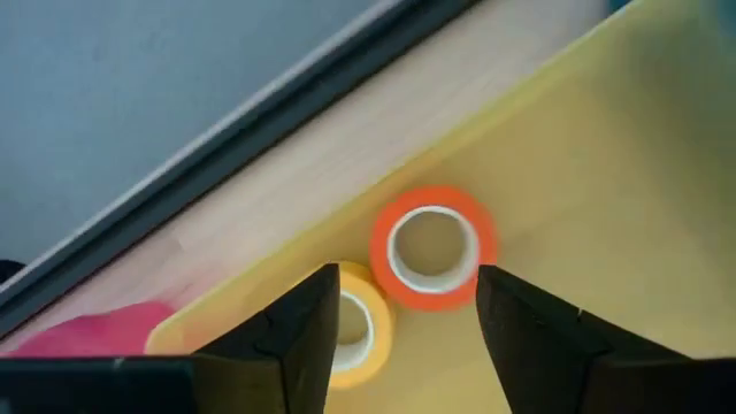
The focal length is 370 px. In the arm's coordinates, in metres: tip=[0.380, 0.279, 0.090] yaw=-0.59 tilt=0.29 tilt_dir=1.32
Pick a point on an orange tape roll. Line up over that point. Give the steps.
Orange tape roll: pixel (438, 292)
Going straight down, the gripper lands at: (407, 233)
Error right in the image: about 0.015 m
Error up in the image: about -0.025 m
Image right, in the arm's axes = (cos(yaw), sin(yaw)) = (cos(-0.59), sin(-0.59)) = (0.831, -0.556)
Image up, in the arm's axes = (-sin(yaw), cos(yaw)) = (0.556, 0.831)
Move = error right * image right + error up * image up = 0.015 * (0.831, -0.556) + (-0.025) * (0.556, 0.831) = (-0.001, -0.029) m
Goal = tip + move = (0.380, 0.279) + (-0.001, -0.029) = (0.379, 0.250) m
Length of the move = sqrt((-0.001)^2 + (-0.029)^2) = 0.029 m
Lined up already (within 0.02 m)? 0.029 >= 0.02, so no
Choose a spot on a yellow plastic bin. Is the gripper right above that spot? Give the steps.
Yellow plastic bin: pixel (593, 156)
Going straight down, the gripper lands at: (407, 233)
Error right in the image: about 0.091 m
Error up in the image: about 0.040 m
Image right, in the arm's axes = (cos(yaw), sin(yaw)) = (cos(-0.59), sin(-0.59)) = (0.831, -0.556)
Image up, in the arm's axes = (-sin(yaw), cos(yaw)) = (0.556, 0.831)
Move = error right * image right + error up * image up = 0.091 * (0.831, -0.556) + 0.040 * (0.556, 0.831) = (0.098, -0.017) m
Goal = tip + move = (0.380, 0.279) + (0.098, -0.017) = (0.478, 0.262) m
Length of the move = sqrt(0.098^2 + (-0.017)^2) = 0.099 m
Lined up (within 0.02 m)? 0.099 >= 0.02, so no
